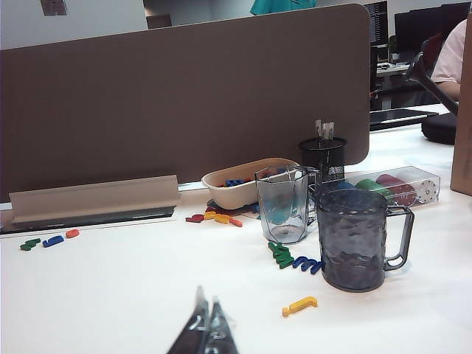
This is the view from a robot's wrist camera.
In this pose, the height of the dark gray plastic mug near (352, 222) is 98 mm.
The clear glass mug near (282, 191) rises 98 mm from the work surface.
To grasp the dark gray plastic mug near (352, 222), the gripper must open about 103 mm.
